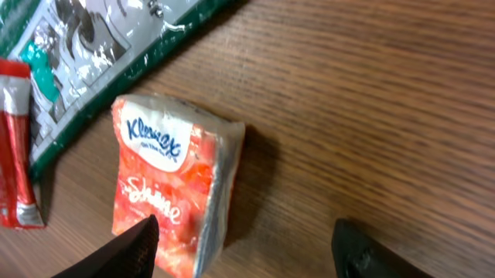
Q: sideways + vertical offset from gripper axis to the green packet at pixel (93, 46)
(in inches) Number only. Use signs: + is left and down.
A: (3.0, -2.4)
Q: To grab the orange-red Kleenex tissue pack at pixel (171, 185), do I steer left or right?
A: left
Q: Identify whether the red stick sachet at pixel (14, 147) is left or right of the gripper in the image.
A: left
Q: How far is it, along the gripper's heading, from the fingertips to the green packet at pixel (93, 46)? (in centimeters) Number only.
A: 6.0
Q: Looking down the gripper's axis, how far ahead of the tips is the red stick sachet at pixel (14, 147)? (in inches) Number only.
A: 3.2
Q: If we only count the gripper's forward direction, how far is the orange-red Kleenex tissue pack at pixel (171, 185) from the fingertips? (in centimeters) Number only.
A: 1.3
